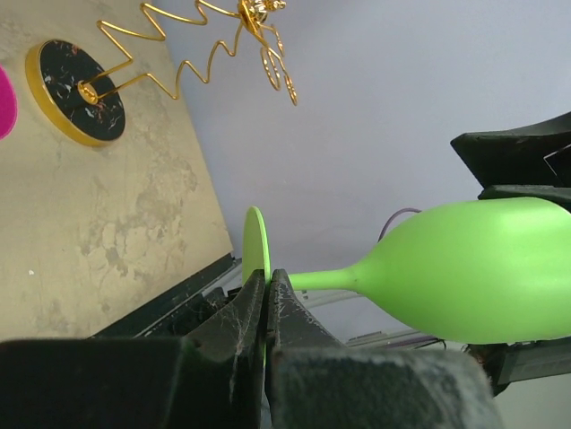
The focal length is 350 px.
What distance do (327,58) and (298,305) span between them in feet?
2.721

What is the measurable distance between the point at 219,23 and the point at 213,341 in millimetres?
960

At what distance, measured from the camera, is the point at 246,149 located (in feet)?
2.926

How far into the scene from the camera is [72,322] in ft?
1.347

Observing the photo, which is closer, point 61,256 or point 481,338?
point 481,338

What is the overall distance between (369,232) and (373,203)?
0.073m

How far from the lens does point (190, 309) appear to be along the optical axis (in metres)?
0.632

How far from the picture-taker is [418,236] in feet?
0.585

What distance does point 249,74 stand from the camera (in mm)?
870

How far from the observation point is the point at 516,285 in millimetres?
152

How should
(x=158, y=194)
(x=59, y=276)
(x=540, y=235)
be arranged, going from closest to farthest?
(x=540, y=235) < (x=59, y=276) < (x=158, y=194)

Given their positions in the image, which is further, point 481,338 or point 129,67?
point 129,67

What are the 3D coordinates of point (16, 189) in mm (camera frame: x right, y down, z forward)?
(-305, -28, 394)

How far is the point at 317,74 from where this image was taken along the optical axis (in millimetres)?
833

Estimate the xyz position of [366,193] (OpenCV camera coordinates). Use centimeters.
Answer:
(19.6, -5.1, 84.3)

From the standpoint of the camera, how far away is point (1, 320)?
341 mm

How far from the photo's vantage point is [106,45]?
629 mm

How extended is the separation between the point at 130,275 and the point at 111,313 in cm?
6.8

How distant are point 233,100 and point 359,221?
43.9 cm

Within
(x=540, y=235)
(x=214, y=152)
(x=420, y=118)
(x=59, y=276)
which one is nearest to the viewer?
(x=540, y=235)

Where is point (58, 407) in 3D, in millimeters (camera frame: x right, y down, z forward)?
(-19, 17, 30)

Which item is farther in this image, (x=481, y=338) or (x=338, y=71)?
(x=338, y=71)

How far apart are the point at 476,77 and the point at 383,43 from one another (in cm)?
21.8
